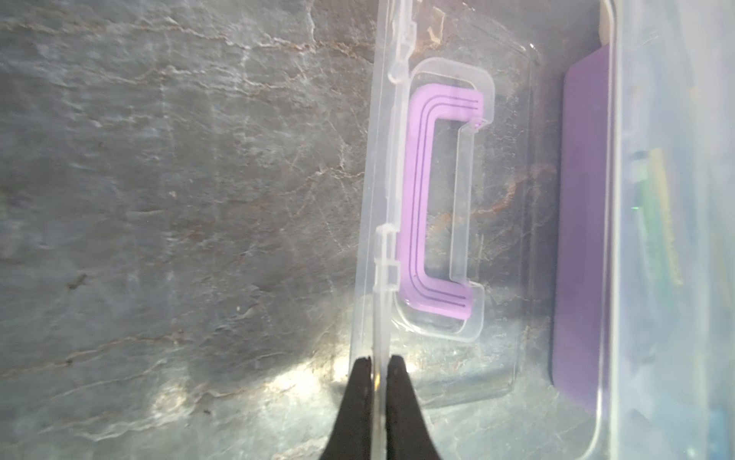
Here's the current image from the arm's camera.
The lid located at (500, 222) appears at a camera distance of one hundred eighty-two millimetres.
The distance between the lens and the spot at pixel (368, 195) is one hundred forty-five millimetres.
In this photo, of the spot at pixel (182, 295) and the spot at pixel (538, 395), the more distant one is the spot at pixel (538, 395).
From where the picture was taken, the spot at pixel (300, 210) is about one hundred thirty-one millimetres away.
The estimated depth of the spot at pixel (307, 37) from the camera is one hundred thirty-four millimetres.
